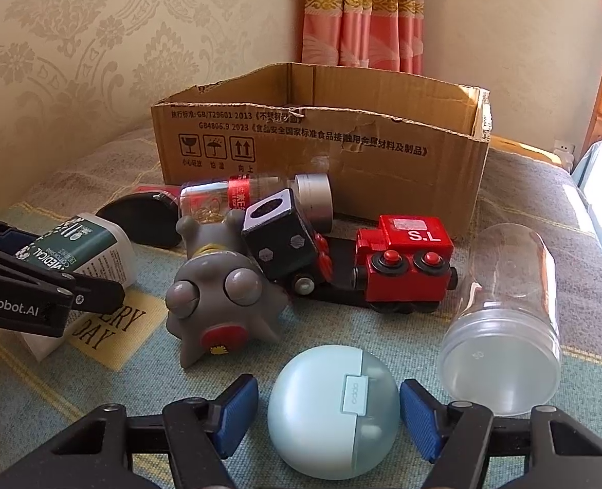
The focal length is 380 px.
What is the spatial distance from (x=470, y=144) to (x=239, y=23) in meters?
0.633

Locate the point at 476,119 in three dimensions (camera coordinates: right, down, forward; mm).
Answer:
(193, -148, 386)

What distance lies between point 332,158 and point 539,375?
0.179 metres

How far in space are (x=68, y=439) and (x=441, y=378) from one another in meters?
0.137

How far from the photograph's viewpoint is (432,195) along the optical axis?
0.233 m

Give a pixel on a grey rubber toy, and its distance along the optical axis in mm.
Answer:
[224,304], 163 mm

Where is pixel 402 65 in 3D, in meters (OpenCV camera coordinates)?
(0.296, -0.560, 1.059)

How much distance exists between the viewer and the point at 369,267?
0.595 feet

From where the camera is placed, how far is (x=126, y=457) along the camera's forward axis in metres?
0.066

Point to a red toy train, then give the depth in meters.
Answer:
(402, 263), 0.177 meters

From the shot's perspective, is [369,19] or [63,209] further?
[369,19]

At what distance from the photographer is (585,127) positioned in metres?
1.127

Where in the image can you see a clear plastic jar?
(507, 325)

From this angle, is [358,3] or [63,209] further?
[358,3]

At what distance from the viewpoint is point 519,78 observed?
116.2cm

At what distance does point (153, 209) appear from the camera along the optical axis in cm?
23.7

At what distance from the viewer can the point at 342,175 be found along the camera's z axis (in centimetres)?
25.1

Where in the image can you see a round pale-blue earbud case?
[335, 410]

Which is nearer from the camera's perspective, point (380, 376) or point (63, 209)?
point (380, 376)

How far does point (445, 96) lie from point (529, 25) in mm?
1098

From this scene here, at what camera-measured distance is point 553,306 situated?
13.8 cm
